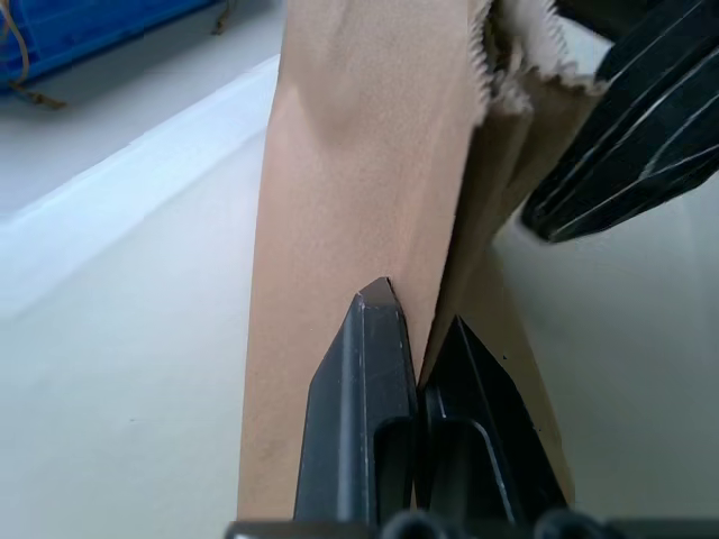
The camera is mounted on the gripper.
When point column 686, row 248 and point column 360, row 332 are compared by distance to the camera, the closer is point column 360, row 332.
The actual distance between point column 597, row 197 and point column 212, row 117 is close to 25.9 cm.
Straight-line distance, point column 225, row 155 to point column 38, row 45: 14.3 cm.
